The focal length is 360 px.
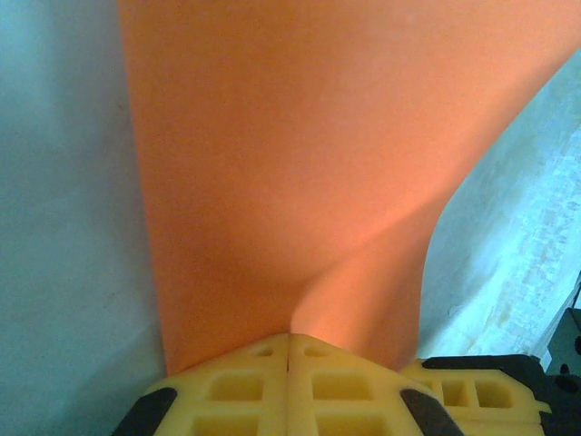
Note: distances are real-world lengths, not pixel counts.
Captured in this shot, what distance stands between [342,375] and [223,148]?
0.163 feet

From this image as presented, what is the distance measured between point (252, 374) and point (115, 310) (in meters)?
0.029

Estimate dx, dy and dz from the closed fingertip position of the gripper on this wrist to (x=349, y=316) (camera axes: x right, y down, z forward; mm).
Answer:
(19, -4, 18)

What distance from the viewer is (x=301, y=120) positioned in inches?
2.97

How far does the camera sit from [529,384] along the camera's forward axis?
11.7 centimetres

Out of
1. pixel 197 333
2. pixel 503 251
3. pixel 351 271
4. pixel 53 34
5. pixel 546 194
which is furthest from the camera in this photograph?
pixel 546 194

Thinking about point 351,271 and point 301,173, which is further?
point 351,271

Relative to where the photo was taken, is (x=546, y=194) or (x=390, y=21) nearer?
(x=390, y=21)

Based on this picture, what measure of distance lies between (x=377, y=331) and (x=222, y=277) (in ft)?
0.251

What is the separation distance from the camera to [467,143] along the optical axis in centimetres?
13.1

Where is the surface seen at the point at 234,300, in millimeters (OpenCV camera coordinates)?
(-11, 17, 78)

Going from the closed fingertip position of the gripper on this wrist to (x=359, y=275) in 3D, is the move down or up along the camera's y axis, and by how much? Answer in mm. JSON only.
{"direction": "up", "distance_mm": 18}

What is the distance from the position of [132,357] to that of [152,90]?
47mm

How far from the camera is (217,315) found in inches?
2.98

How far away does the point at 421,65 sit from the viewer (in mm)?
98

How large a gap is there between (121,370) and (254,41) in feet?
0.208

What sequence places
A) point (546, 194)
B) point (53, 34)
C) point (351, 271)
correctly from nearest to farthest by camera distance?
point (53, 34)
point (351, 271)
point (546, 194)

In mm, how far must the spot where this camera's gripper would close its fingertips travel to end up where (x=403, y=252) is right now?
55

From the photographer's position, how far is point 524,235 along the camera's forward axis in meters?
0.227

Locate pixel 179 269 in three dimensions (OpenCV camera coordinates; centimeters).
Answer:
(-1.9, 0.9, 6.6)

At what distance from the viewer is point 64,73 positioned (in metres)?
0.045

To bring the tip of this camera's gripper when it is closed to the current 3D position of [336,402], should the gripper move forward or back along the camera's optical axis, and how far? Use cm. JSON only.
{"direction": "back", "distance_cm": 3.4}

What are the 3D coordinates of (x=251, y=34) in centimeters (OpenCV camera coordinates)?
(-0.6, -3.2, 6.1)

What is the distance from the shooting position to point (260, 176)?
0.073 m

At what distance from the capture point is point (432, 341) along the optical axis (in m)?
0.173

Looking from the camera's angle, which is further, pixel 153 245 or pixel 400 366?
pixel 400 366

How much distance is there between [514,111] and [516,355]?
99mm
